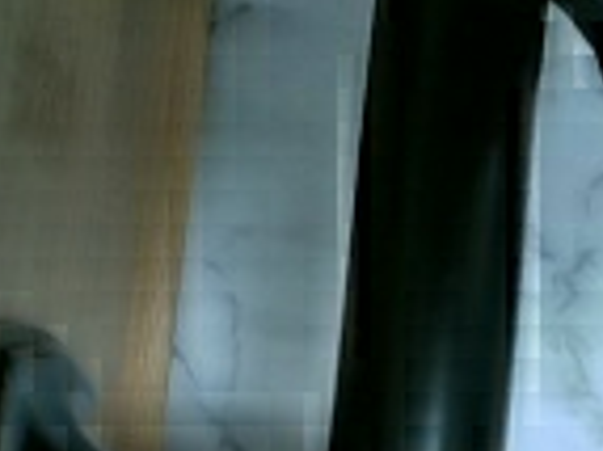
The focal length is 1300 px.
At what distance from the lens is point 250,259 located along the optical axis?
0.744 feet

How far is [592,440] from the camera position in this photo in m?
0.22

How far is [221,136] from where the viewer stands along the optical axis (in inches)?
9.10

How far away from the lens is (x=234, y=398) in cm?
22.3

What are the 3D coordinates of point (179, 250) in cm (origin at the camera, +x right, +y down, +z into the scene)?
(-2.1, 0.4, 22.1)

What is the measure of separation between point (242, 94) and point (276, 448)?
6.2cm

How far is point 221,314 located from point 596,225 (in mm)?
67

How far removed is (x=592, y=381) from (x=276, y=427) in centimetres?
5.5

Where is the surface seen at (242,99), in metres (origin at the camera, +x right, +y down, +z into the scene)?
(-0.010, -0.022, 0.232)

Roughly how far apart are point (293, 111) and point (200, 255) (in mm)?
30

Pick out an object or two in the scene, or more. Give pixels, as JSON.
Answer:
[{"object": "black bar handle", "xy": [419, 343]}]

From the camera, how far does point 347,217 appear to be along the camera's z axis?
0.23 meters

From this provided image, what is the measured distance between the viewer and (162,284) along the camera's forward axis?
0.21m

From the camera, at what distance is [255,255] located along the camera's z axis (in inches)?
8.94

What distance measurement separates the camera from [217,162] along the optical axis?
0.756 feet
